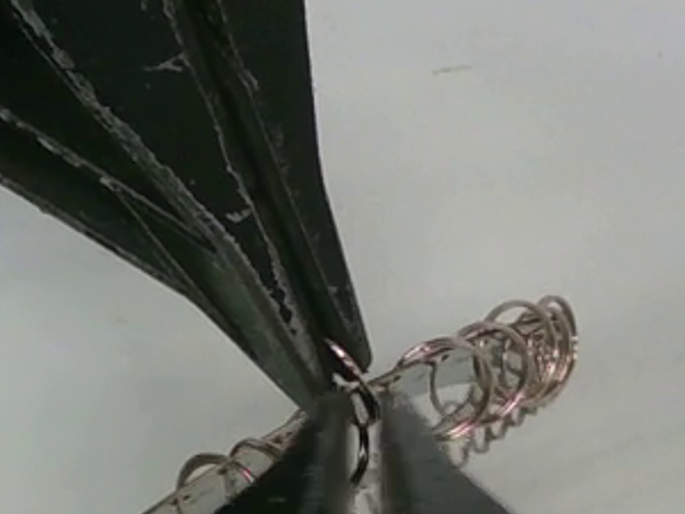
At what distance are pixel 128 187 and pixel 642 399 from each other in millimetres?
336

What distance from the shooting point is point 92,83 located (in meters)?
0.110

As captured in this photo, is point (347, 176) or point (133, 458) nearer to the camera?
point (133, 458)

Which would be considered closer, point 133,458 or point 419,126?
point 133,458

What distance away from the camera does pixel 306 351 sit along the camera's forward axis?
14.8 centimetres

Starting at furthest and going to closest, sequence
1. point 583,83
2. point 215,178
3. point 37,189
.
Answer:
point 583,83 > point 37,189 > point 215,178

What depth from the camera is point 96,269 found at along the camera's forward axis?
1.311ft

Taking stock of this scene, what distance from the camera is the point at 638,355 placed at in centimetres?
42.8

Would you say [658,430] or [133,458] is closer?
[133,458]

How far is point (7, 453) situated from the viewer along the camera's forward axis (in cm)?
34.6

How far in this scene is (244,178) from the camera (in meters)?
0.131

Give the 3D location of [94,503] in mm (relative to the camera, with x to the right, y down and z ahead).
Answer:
(-96, 96, 342)

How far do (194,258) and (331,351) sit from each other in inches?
1.10

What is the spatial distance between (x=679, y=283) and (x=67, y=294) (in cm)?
30.3

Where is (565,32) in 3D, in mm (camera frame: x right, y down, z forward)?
(138, -138, 552)

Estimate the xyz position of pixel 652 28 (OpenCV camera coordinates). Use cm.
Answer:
(19.8, -14.6, 57.1)

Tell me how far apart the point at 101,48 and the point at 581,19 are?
50.3 cm

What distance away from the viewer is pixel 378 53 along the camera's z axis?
511 mm

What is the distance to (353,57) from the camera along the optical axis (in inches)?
19.85

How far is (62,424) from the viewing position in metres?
0.357

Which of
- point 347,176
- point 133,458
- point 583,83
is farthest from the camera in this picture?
point 583,83

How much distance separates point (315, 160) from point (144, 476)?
0.251 metres

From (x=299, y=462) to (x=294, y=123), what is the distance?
49 millimetres
